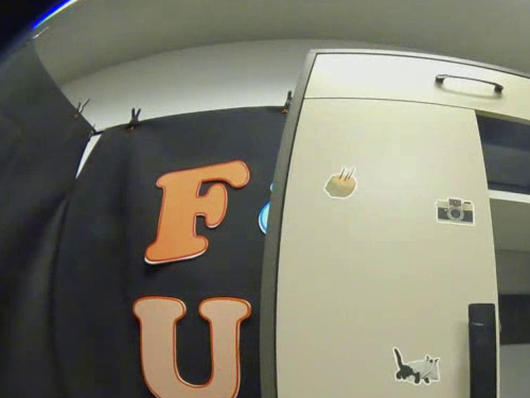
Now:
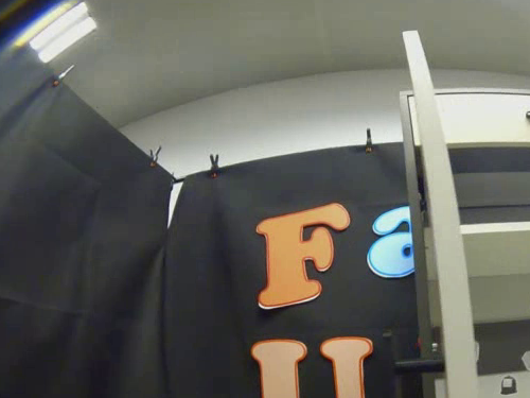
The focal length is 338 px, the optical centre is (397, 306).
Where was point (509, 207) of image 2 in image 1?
hidden
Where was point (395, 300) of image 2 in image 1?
hidden
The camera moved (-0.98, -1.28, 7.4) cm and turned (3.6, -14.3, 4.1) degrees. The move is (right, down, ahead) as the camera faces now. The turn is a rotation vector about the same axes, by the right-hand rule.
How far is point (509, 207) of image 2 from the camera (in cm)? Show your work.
In image 1: hidden, so can't triangulate
Depth ≈ 68.6 cm
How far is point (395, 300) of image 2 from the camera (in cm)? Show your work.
In image 1: hidden, so can't triangulate
Depth ≈ 82.4 cm
